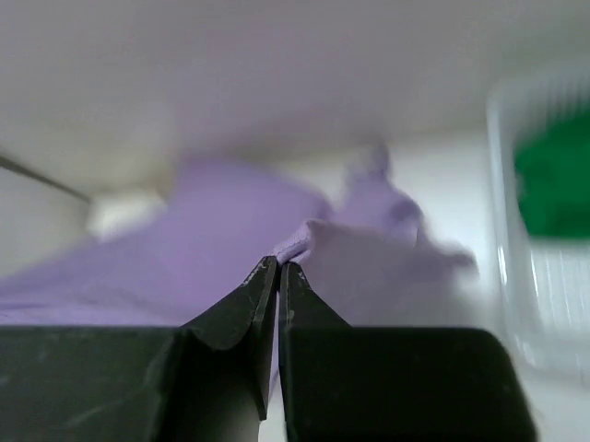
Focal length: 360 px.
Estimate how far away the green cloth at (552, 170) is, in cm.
46.6
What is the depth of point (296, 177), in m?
0.682
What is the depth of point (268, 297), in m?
0.101
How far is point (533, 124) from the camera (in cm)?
47.9
